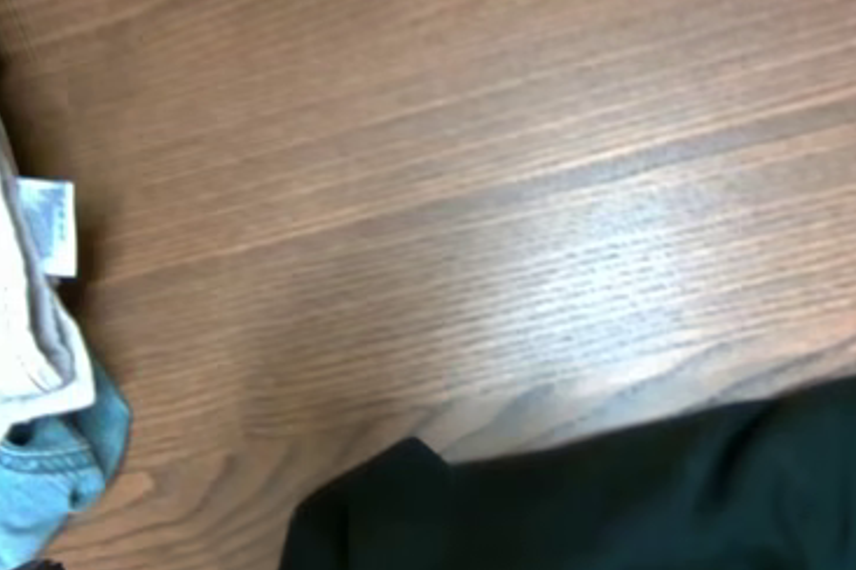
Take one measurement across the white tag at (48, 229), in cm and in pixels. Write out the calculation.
Actual size ≈ 3.7 cm
Opposite edges: (46, 181), (51, 275)
Size in the image = √((51 − 46)² + (275 − 181)²) = 94 px
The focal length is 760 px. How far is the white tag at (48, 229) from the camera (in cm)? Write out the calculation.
Distance from the camera = focal length × actual size ÷ size in the image = 760 × 3.7 ÷ 94 = 29.9 cm
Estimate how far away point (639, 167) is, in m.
0.341
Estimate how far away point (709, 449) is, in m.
0.335
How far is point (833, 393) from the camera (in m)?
0.333
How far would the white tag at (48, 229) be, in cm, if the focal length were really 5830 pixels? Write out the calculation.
Distance from the camera = focal length × actual size ÷ size in the image = 5830 × 3.7 ÷ 94 = 229.5 cm
